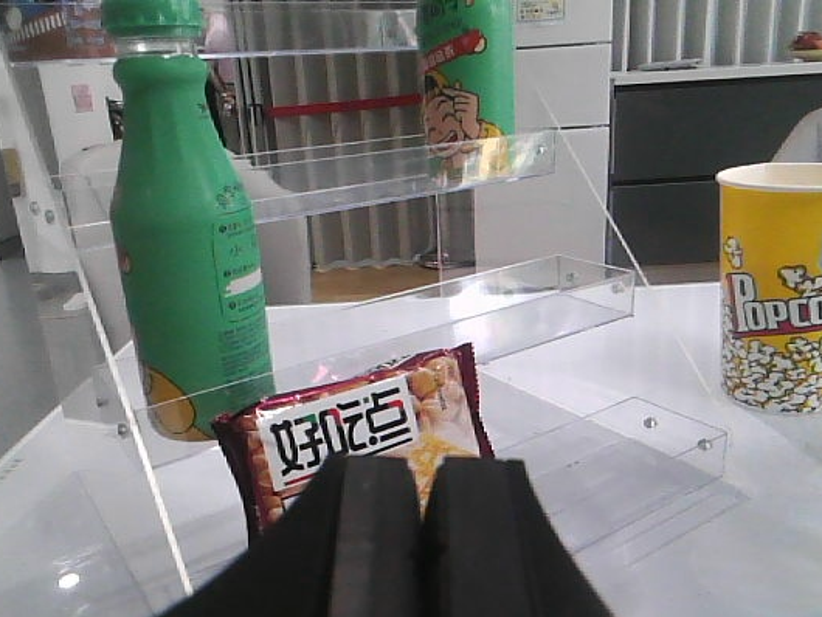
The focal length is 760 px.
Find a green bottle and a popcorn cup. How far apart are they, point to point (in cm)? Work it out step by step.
Green bottle: at (183, 231), depth: about 34.4 cm
Popcorn cup: at (797, 287), depth: about 54.4 cm
Offset across the image: about 37.3 cm
Depth offset = 54.4 - 34.4 = 20.0 cm
Distance = sqrt(offset across the image^2 + depth offset^2) = sqrt(37.3^2 + 20.0^2) = 42.3 cm
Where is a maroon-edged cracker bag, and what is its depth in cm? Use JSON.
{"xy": [362, 427], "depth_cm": 36.8}
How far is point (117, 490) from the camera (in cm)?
54.1
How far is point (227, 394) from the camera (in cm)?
37.0
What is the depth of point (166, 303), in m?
0.355
